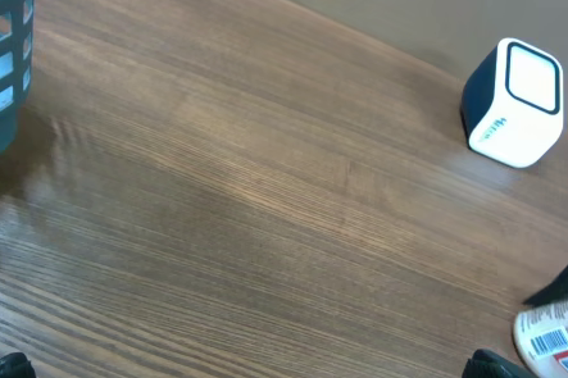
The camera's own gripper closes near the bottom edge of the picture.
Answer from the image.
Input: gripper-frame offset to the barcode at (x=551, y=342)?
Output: Right: 0.213 m, down: 0.129 m and forward: 0.156 m.
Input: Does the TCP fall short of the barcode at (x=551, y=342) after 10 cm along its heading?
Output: Yes.
